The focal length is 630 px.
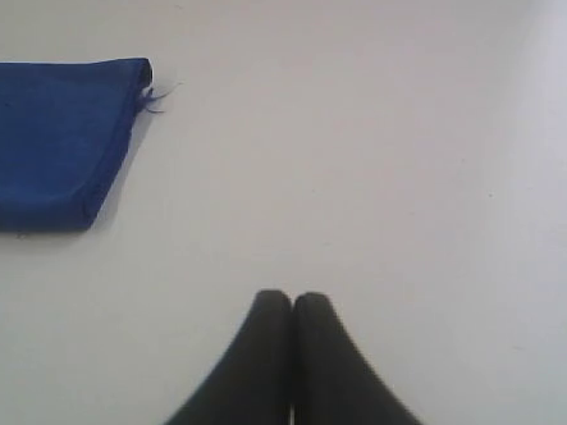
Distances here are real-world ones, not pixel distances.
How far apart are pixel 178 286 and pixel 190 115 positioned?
0.169m

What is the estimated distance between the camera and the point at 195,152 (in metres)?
0.428

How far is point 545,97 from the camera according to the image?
1.568 ft

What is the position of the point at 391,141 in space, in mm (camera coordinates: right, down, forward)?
(75, -50, 436)

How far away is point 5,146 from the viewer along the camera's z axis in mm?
412

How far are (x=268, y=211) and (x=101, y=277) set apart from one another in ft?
0.334

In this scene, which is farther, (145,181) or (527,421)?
(145,181)

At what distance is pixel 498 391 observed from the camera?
0.938 feet

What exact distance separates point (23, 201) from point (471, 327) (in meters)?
0.254

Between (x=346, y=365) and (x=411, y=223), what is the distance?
0.947 feet

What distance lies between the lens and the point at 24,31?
22.87 inches

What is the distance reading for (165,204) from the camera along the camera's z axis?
386 millimetres

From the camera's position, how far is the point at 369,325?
1.030 feet

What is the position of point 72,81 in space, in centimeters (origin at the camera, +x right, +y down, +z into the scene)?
(-15.9, -9.9, 47.5)

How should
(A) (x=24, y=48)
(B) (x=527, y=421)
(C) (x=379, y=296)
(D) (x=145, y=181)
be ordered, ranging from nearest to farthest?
(B) (x=527, y=421)
(C) (x=379, y=296)
(D) (x=145, y=181)
(A) (x=24, y=48)

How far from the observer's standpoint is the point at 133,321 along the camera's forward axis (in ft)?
1.043

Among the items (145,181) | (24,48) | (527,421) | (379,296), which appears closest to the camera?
(527,421)

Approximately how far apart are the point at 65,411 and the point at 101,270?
84mm

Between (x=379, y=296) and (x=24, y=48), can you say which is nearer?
(x=379, y=296)

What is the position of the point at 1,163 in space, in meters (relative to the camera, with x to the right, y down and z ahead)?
(-0.176, -0.031, 0.397)

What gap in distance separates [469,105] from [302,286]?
0.223m

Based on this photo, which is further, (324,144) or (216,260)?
(324,144)

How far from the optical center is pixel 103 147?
0.409 metres
